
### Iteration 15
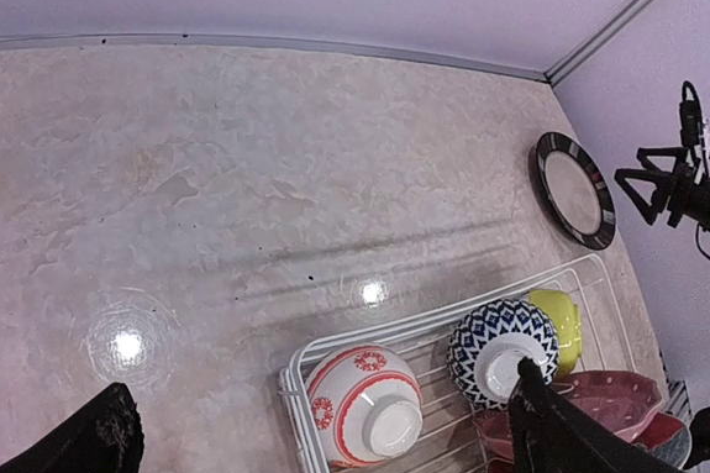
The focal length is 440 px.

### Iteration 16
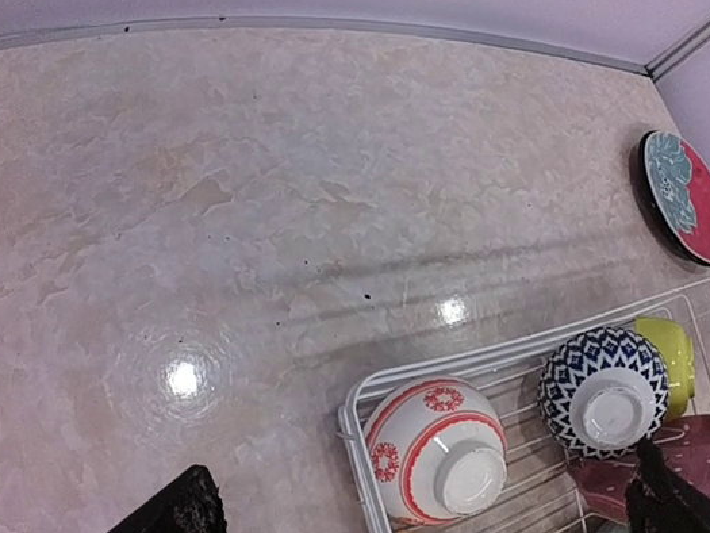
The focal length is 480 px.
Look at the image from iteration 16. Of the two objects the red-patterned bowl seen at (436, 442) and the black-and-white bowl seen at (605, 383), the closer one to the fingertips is the red-patterned bowl.
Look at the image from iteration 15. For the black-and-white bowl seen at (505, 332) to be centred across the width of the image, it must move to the left.
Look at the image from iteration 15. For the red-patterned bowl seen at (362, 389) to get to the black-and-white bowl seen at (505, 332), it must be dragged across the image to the right.
